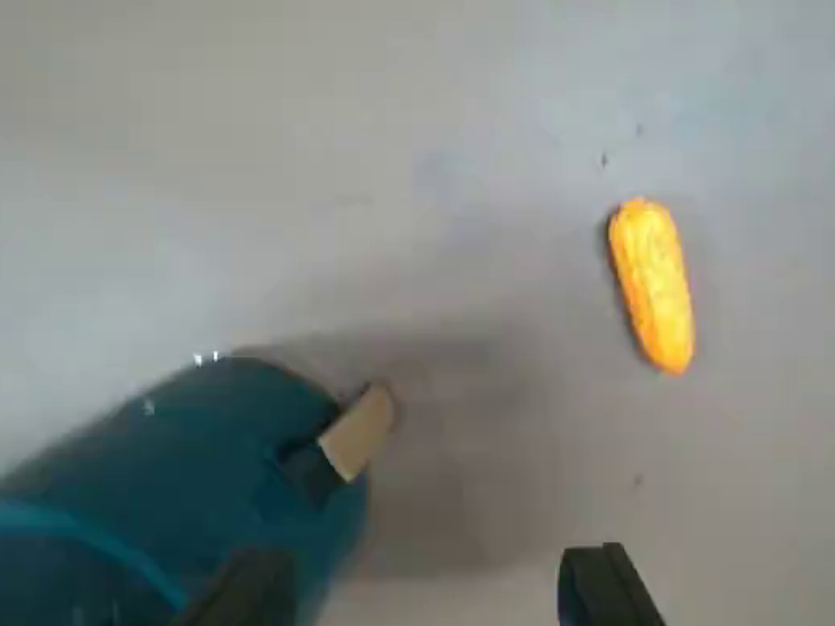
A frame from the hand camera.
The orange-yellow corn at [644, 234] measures 1.8 inches across.
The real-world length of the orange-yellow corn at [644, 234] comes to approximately 5.4 inches.
